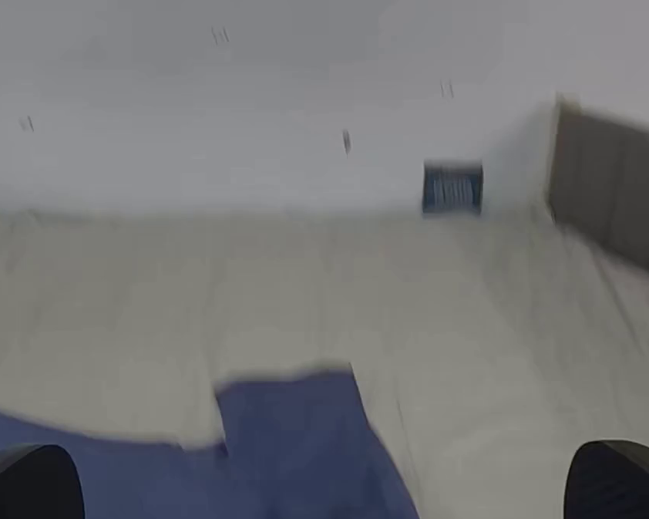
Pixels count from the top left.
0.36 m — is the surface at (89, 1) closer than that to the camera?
no
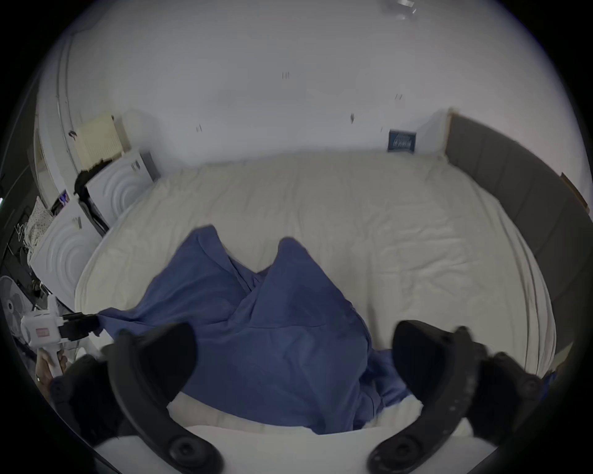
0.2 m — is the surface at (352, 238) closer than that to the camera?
no
